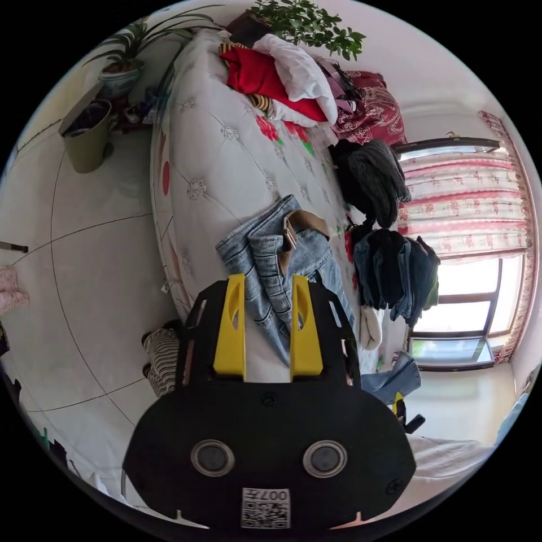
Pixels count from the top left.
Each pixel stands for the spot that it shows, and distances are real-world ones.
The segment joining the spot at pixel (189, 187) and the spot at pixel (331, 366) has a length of 273 mm.
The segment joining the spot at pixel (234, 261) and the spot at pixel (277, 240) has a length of 64 mm.
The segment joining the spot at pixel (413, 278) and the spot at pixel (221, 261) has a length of 732 mm.
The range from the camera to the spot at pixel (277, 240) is 212 mm.
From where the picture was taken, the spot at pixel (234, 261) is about 199 mm away.
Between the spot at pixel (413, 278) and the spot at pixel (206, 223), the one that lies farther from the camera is the spot at pixel (413, 278).
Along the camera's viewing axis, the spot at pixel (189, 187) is 201 mm out.
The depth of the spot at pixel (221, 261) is 209 mm.
